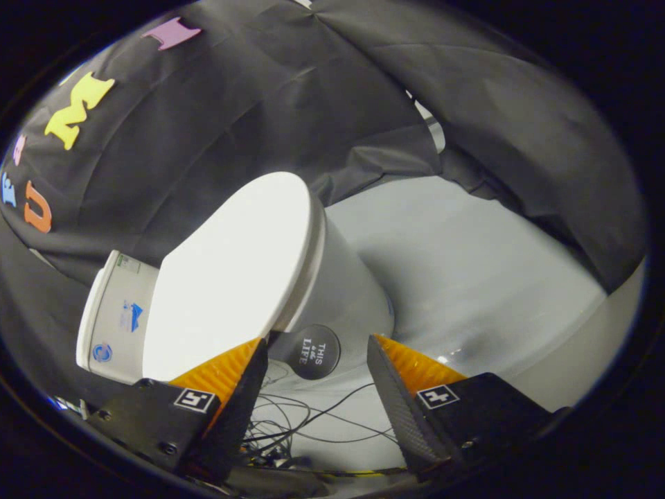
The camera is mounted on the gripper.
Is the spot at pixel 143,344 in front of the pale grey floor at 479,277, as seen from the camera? yes
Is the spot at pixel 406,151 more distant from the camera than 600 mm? yes
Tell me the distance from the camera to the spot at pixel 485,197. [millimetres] It's roughly 570 mm from the lens.
